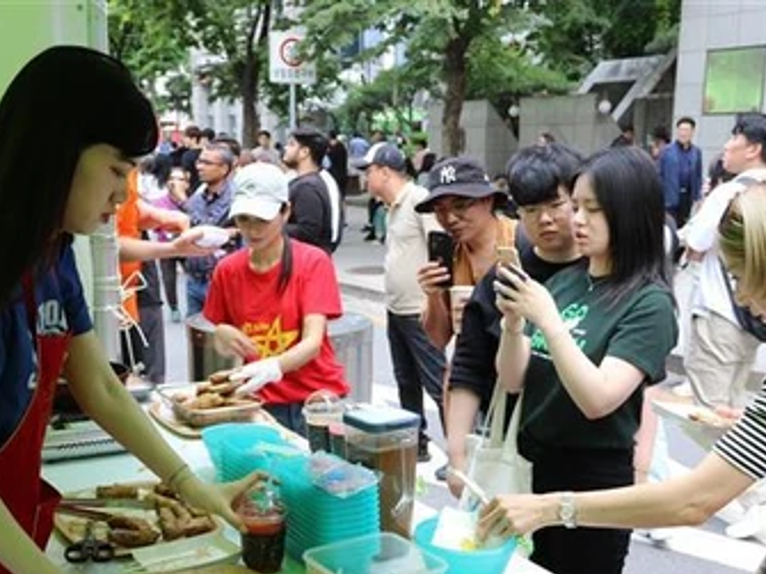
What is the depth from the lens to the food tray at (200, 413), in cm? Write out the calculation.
Edge pixels: (158, 389), (258, 413)
True size across the view ≈ 30.9 cm
Apparent size = sqrt((258 - 158)^2 + (413 - 389)^2) = 103 px
Focal length ≈ 930 px
Distance from the camera = focal length * true size / apparent size = 930 * 30.9 / 103 = 279.0 cm
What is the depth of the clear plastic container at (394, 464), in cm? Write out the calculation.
Edge pixels: (389, 406), (383, 531)
True size across the view ≈ 25.2 cm
Apparent size = sqrt((389 - 383)^2 + (531 - 406)^2) = 125 px
Distance from the camera = focal length * true size / apparent size = 930 * 25.2 / 125 = 187.5 cm
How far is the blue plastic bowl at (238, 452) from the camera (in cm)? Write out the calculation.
Edge pixels: (201, 441), (287, 441)
True size across the view ≈ 20.4 cm
Apparent size = 287 - 201 = 86 px
Distance from the camera = focal length * true size / apparent size = 930 * 20.4 / 86 = 220.6 cm
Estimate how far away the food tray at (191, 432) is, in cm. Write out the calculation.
Edge pixels: (147, 409), (273, 422)
True size across the view ≈ 38.9 cm
Apparent size = sqrt((273 - 147)^2 + (422 - 409)^2) = 127 px
Distance from the camera = focal length * true size / apparent size = 930 * 38.9 / 127 = 284.9 cm
